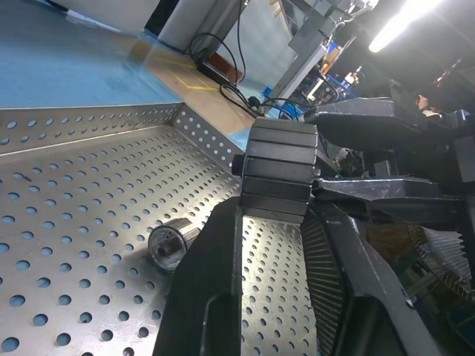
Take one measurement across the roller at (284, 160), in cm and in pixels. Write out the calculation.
Real size ≈ 3.6 cm
Endpoints: (276, 219), (291, 121)
Apparent size = √((291 - 276)² + (219 - 121)²) = 99 px
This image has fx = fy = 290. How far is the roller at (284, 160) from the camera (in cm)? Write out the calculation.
Distance = focal length × real size / apparent size = 290 × 3.6 / 99 = 10.5 cm
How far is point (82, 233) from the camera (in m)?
0.186
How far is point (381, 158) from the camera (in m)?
0.162
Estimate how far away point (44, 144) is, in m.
0.225
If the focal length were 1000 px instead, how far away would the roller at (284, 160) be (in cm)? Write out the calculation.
Distance = focal length × real size / apparent size = 1000 × 3.6 / 99 = 36.4 cm
